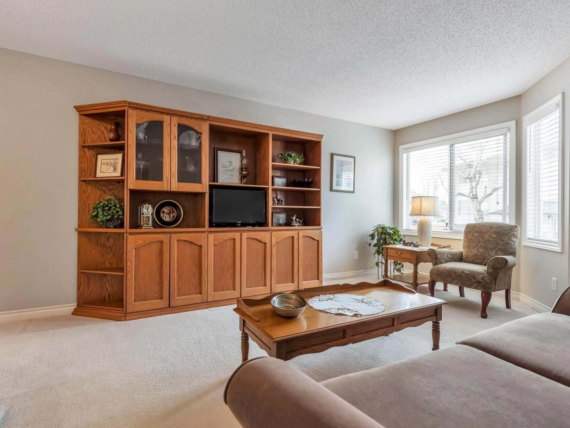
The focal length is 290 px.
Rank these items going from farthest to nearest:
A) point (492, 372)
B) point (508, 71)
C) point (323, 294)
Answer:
1. point (508, 71)
2. point (323, 294)
3. point (492, 372)

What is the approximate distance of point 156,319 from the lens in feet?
9.31

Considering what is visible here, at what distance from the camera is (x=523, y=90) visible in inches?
144

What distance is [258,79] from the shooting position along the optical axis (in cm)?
335

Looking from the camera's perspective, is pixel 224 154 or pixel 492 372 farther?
pixel 224 154

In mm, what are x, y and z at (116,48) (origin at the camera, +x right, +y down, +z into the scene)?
(-1584, -1548, 2686)

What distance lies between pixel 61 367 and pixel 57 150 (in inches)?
82.0

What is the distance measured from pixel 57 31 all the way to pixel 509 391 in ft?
12.1

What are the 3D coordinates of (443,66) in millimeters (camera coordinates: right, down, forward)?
(1618, -1505, 3054)

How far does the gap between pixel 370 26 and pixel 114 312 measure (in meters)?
3.45

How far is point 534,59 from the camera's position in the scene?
2946 mm

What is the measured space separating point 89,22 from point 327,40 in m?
1.97

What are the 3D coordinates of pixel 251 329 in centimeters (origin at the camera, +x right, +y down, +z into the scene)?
(-20, 69, 175)

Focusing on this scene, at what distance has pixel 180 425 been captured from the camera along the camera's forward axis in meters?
1.42

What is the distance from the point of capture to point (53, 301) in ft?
9.37

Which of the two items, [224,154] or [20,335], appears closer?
[20,335]

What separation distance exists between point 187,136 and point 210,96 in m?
0.78

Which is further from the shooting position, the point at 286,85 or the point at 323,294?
the point at 286,85

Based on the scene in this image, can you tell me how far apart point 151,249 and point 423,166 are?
435cm

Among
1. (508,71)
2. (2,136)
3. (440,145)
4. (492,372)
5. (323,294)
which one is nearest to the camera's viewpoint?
(492,372)

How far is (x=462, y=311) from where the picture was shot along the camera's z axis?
321cm

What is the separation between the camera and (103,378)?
1791mm

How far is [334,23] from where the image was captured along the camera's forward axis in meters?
2.37
